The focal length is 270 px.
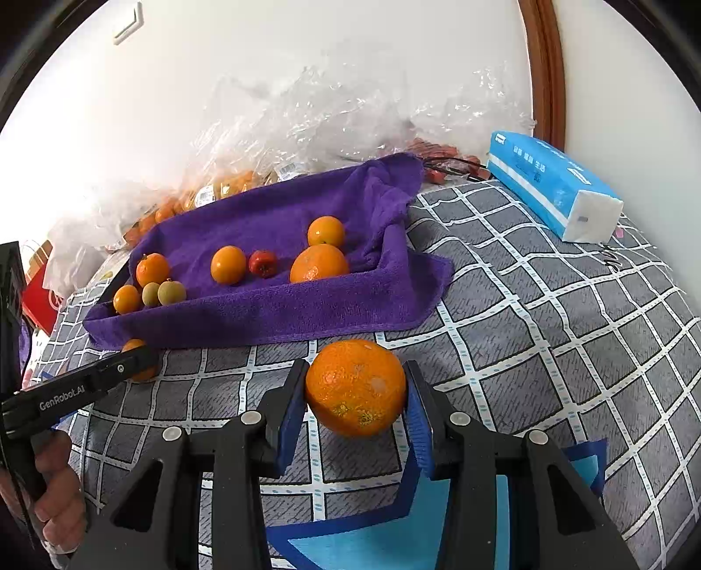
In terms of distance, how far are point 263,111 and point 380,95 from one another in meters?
0.21

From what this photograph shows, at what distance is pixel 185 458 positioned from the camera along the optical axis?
0.178 feet

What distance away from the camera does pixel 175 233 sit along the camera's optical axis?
31.4 centimetres

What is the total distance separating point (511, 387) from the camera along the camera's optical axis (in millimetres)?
114

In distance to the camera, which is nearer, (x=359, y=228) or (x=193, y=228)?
(x=359, y=228)

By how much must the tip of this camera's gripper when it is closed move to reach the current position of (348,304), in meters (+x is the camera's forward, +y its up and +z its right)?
(0.025, 0.034, -0.005)

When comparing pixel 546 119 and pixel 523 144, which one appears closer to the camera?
pixel 523 144

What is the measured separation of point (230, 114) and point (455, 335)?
0.45 m

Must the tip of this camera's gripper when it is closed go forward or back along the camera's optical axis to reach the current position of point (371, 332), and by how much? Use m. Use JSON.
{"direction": "forward", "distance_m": 0.034}

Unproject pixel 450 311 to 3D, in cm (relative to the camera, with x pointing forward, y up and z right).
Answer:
(16.1, -0.8, 5.9)

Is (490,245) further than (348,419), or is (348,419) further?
(490,245)

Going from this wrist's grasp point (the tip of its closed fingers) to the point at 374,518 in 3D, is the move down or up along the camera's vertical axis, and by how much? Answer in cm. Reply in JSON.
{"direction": "down", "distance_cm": 5.5}

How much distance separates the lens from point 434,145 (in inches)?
13.19

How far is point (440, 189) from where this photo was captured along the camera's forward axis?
27.7 cm

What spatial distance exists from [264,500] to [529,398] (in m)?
0.14

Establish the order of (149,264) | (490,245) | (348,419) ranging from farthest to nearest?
1. (149,264)
2. (490,245)
3. (348,419)

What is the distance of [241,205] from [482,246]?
11.22 inches

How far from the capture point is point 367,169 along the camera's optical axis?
280 millimetres

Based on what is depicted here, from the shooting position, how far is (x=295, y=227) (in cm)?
27.0

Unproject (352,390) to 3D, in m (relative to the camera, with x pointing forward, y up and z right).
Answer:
(0.091, -0.032, -0.001)

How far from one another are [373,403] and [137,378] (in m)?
0.18

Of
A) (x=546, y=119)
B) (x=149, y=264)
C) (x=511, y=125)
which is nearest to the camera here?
(x=149, y=264)

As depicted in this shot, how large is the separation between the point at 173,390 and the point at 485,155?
18.70 inches

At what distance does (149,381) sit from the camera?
0.525 ft

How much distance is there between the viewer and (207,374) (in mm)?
161

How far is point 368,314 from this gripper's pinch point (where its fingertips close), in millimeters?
40

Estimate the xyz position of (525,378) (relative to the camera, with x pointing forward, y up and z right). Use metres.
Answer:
(0.113, -0.040, 0.086)
